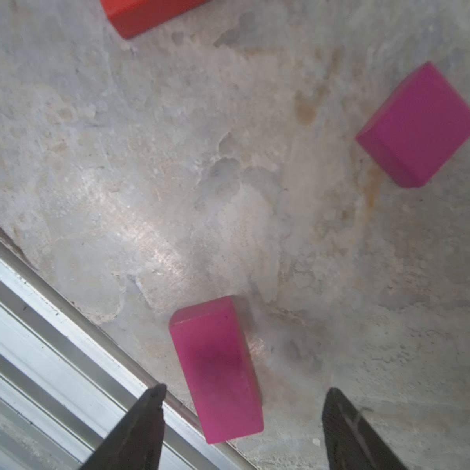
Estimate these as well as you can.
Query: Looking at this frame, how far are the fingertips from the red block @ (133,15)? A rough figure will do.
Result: roughly 14 cm
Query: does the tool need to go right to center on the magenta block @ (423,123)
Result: yes
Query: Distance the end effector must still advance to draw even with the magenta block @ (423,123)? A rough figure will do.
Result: roughly 5 cm
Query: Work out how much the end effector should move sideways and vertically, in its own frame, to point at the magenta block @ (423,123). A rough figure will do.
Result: right: 7 cm, up: 8 cm
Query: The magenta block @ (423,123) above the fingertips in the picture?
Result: yes
